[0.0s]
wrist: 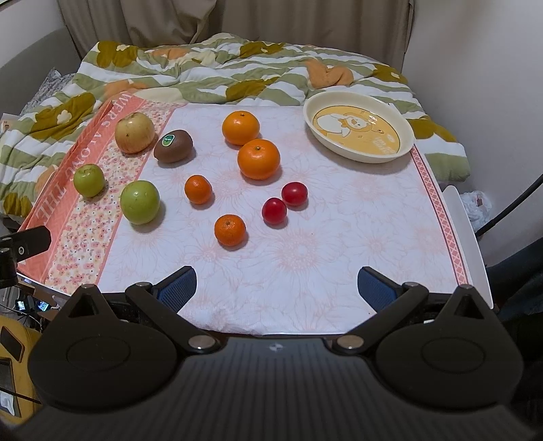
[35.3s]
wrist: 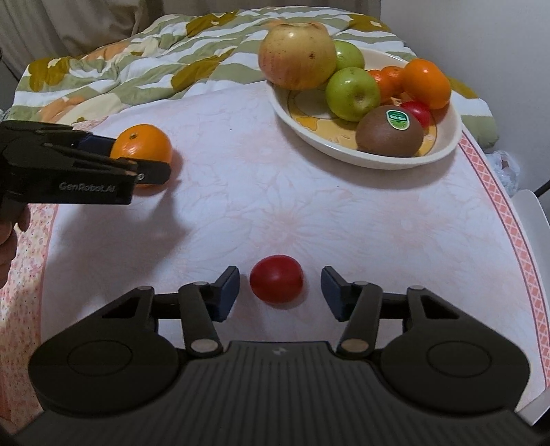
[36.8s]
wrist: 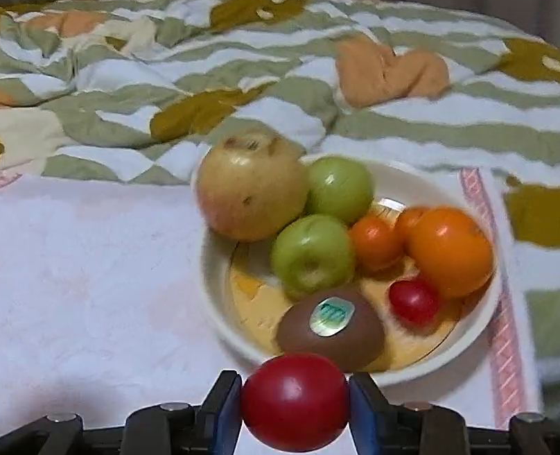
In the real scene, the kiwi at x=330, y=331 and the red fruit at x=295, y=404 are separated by 149 millimeters, point to point.
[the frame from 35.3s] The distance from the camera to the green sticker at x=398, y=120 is 176 millimeters.
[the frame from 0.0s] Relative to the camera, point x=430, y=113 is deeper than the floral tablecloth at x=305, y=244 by 714 millimeters.
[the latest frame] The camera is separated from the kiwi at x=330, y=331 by 275 millimeters.
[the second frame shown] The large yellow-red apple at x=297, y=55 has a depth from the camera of 185 millimeters.
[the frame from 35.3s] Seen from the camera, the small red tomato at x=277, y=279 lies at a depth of 149 millimeters.
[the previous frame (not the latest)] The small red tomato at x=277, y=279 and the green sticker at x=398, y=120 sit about 148 millimeters from each other.
